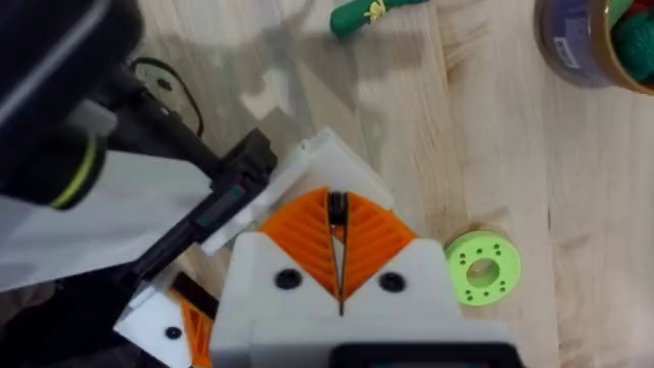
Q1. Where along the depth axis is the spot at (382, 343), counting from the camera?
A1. The spot at (382, 343) is at a depth of 99 millimetres.

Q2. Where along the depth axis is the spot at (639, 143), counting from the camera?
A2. The spot at (639, 143) is at a depth of 394 millimetres.

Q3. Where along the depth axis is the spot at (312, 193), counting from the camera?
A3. The spot at (312, 193) is at a depth of 189 millimetres.

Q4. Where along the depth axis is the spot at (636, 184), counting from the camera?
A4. The spot at (636, 184) is at a depth of 410 millimetres.

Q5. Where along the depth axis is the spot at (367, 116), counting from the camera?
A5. The spot at (367, 116) is at a depth of 369 millimetres.

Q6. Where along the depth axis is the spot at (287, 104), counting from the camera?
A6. The spot at (287, 104) is at a depth of 360 millimetres.

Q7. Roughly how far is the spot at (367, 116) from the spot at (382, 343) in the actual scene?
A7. The straight-line distance between the spot at (367, 116) and the spot at (382, 343) is 290 millimetres.

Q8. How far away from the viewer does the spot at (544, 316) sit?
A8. The spot at (544, 316) sits 461 millimetres from the camera.

